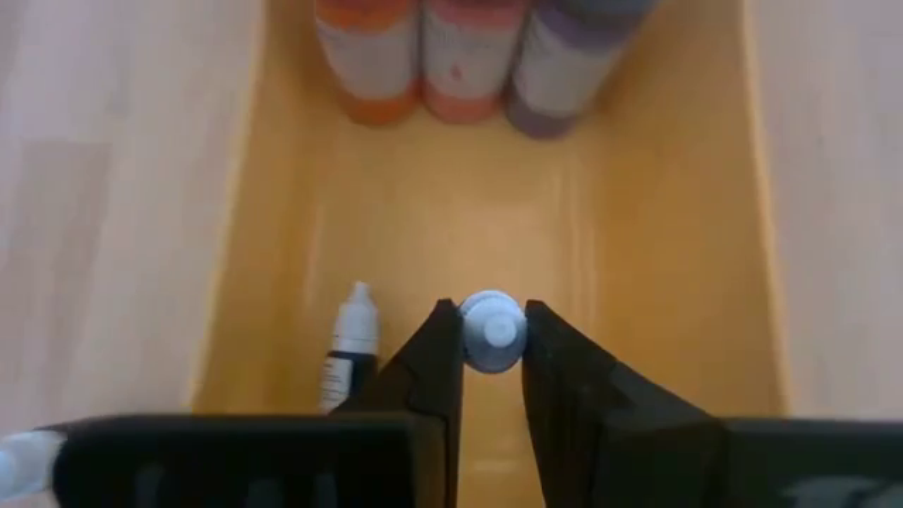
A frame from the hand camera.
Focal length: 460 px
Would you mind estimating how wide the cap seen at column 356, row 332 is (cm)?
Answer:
To grasp the cap seen at column 356, row 332, the gripper must open about 1.4 centimetres.
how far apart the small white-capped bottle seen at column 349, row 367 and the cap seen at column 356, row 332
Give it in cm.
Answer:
The segment joining the small white-capped bottle seen at column 349, row 367 and the cap seen at column 356, row 332 has a length of 1.2 centimetres.
